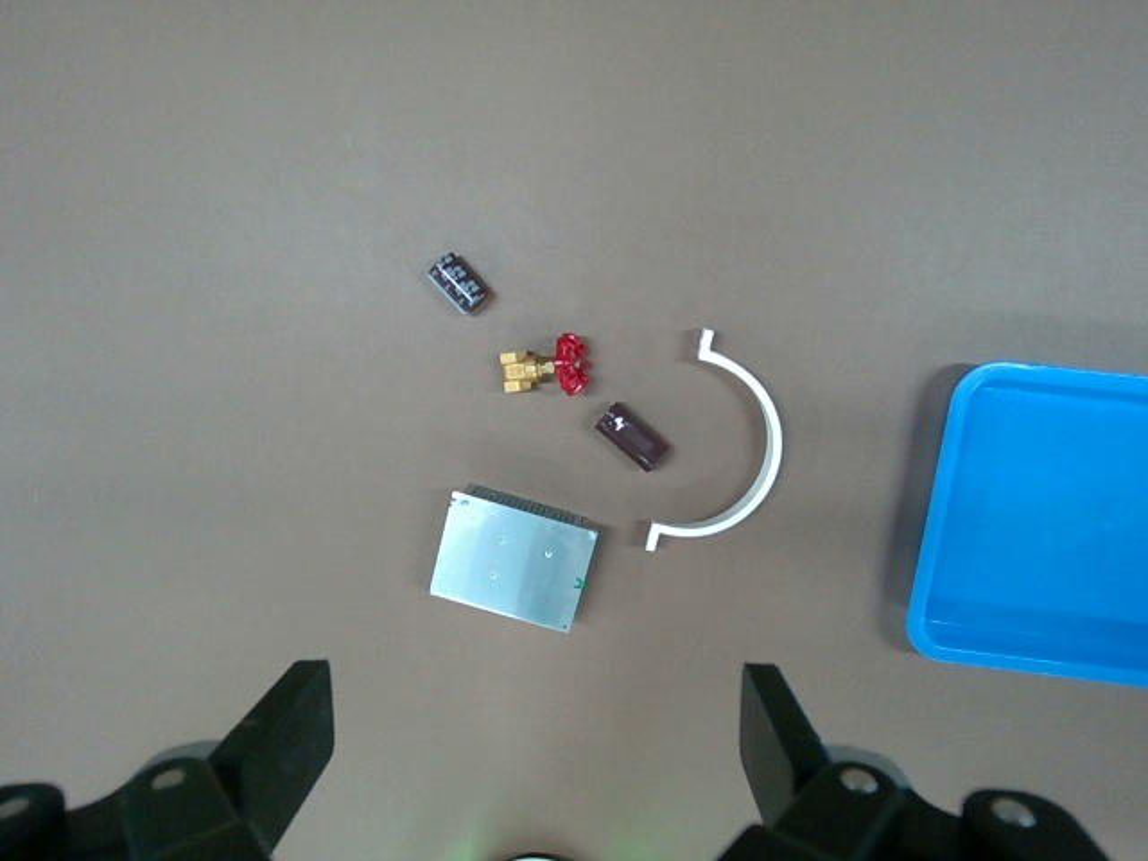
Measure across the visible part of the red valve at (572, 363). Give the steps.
Actual size ≈ 5.0 cm
Edge pixels: (572, 334), (572, 395)
Size in the image = 395 − 334 = 61 px
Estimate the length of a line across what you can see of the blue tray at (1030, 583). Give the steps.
Actual size ≈ 26.2 cm
Edge pixels: (1025, 670), (1058, 369)
Size in the image = √((1058 − 1025)² + (670 − 369)²) = 303 px
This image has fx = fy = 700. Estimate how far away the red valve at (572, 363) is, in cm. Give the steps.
Distance from the camera = focal length × actual size ÷ size in the image = 700 × 5.0 ÷ 61 = 57.4 cm
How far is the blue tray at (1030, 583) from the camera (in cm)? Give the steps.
Distance from the camera = focal length × actual size ÷ size in the image = 700 × 26.2 ÷ 303 = 60.5 cm
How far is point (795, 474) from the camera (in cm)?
61.4
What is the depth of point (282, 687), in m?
0.135
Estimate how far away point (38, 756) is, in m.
0.715
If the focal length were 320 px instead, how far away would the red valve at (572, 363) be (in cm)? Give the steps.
Distance from the camera = focal length × actual size ÷ size in the image = 320 × 5.0 ÷ 61 = 26.2 cm
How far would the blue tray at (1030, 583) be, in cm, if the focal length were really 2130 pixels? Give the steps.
Distance from the camera = focal length × actual size ÷ size in the image = 2130 × 26.2 ÷ 303 = 184.2 cm
